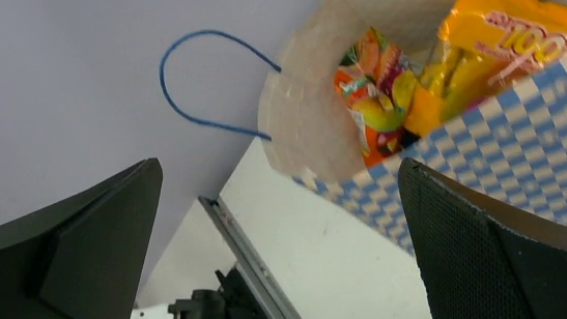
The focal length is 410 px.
Query: Which way is the packet at [374, 78], left or right of the gripper jaws? Format: JSON
Result: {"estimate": "right"}
Query: Give me the range from the camera to the packet at [374, 78]. Use cm. Format: JSON
Result: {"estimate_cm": 41.7}
